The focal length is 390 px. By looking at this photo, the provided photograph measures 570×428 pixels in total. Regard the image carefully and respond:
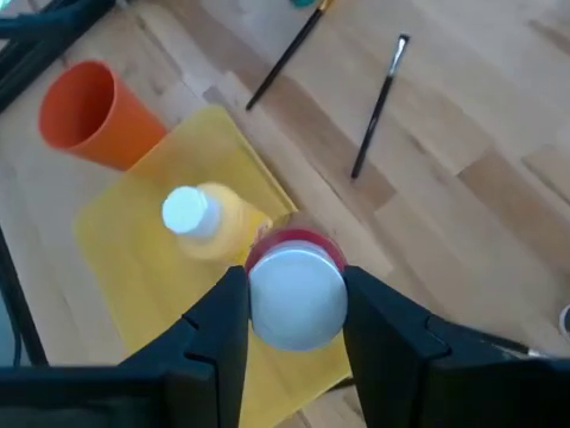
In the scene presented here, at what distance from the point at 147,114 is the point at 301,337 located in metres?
0.327

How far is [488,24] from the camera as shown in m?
0.365

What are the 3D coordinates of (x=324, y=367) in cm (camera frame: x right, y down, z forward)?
(3.4, 13.3, 33.4)

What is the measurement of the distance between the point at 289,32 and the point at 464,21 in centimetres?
17.6

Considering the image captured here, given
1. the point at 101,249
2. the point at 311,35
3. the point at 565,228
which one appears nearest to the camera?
the point at 565,228

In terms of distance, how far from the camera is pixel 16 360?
40.0 centimetres

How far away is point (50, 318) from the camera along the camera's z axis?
0.430 meters

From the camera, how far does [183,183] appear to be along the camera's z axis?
1.374 feet

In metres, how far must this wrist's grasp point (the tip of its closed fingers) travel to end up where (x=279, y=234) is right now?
0.016

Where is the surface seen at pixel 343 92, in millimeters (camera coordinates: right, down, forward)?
(59, -123, 391)

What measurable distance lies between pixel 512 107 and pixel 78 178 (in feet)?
1.558

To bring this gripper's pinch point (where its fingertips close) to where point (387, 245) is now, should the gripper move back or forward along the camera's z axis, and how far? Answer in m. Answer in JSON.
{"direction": "forward", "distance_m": 0.234}

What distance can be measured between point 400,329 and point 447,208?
29.5 cm

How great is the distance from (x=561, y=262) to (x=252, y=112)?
309 millimetres

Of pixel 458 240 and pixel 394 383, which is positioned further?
pixel 458 240

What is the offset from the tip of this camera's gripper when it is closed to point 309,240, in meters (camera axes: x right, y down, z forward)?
(0.003, -0.011, 0.007)

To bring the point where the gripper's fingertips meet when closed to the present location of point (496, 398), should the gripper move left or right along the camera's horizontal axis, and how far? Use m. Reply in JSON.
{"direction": "right", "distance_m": 0.020}

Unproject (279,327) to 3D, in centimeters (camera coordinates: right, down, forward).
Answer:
(-0.2, 2.9, 9.8)

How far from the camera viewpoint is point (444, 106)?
35.9 centimetres

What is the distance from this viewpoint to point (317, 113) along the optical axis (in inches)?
15.51

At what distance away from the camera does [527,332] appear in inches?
11.82

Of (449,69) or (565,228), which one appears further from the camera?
(449,69)

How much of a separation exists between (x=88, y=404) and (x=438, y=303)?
326mm

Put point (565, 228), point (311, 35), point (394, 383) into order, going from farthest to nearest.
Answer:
1. point (311, 35)
2. point (565, 228)
3. point (394, 383)

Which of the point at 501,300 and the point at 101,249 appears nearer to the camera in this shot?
the point at 501,300

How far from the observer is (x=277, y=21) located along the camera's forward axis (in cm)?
43.5

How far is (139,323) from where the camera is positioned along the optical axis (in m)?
0.391
